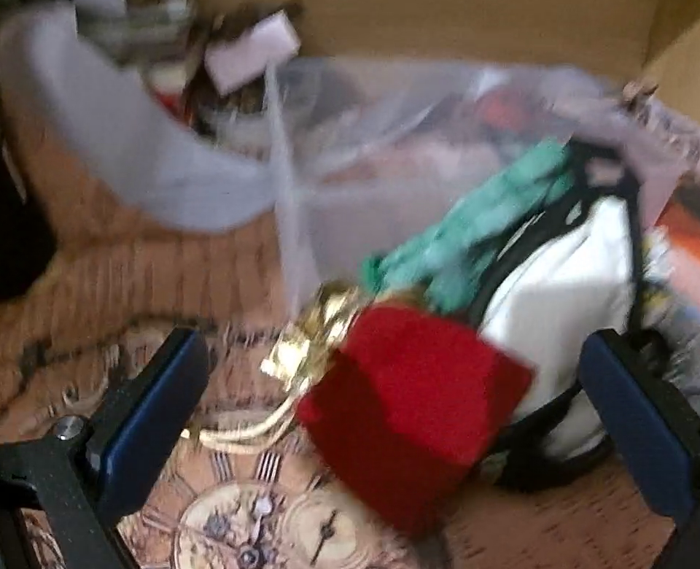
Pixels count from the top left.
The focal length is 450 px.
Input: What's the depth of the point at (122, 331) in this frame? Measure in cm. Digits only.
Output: 21.6
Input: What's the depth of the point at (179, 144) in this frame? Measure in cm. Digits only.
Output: 30.0
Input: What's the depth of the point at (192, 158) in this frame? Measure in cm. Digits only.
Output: 30.5
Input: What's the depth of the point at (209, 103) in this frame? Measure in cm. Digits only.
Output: 31.9
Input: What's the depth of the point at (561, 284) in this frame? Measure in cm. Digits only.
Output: 15.9
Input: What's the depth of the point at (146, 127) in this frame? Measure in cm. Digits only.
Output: 27.3
